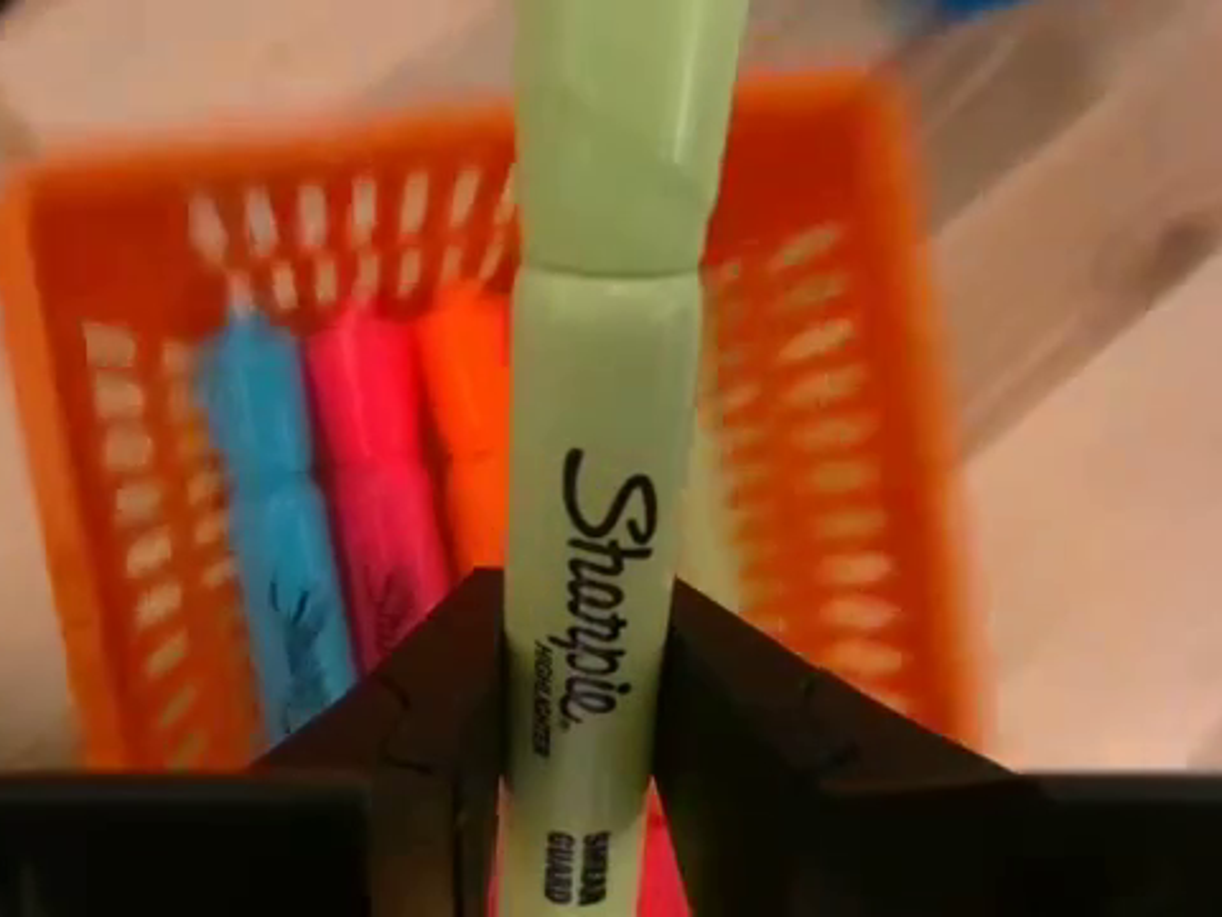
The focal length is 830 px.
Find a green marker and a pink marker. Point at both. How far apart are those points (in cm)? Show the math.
Green marker: at (627, 62), depth ≈ 6.1 cm
Pink marker: at (360, 352), depth ≈ 13.7 cm
Difference across the image ≈ 3.4 cm
Depth difference = 13.7 − 6.1 = 7.6 cm
Distance = √(difference across the image² + depth difference²) = √(3.4² + 7.6²) = 8.3 cm
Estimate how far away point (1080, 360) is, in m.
0.185
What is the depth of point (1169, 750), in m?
0.192
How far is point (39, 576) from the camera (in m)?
0.152
